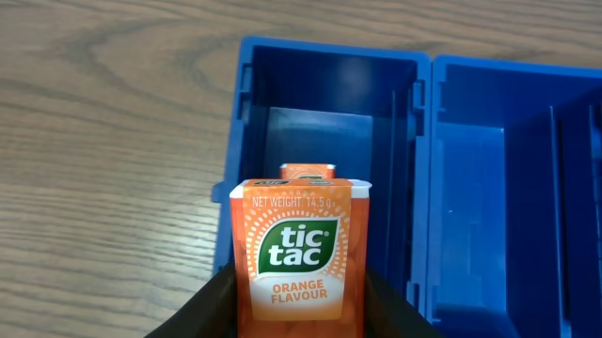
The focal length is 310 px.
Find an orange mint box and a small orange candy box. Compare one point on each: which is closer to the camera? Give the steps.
Orange mint box: pixel (293, 170), depth: about 20.6 cm
Small orange candy box: pixel (299, 217), depth: about 7.9 cm
Depths: 7.9 < 20.6
Closer: small orange candy box
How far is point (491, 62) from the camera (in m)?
0.158
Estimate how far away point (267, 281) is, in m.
0.081
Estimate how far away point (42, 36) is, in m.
0.245
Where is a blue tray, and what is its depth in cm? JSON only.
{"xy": [477, 155], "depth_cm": 22.8}
